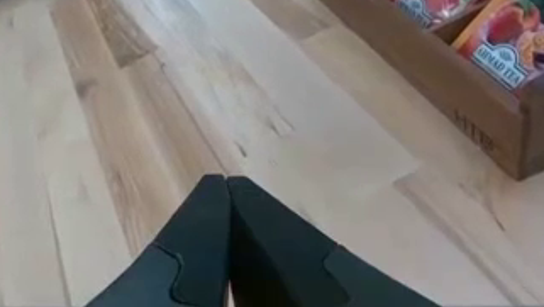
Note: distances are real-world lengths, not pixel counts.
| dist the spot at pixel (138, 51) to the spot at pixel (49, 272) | 21.7 cm. |
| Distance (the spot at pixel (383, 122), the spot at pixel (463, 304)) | 12.1 cm. |
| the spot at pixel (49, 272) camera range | 34.3 cm. |
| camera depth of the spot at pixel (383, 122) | 36.1 cm. |
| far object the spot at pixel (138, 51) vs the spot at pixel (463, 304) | The spot at pixel (138, 51). |
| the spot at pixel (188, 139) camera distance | 39.1 cm. |
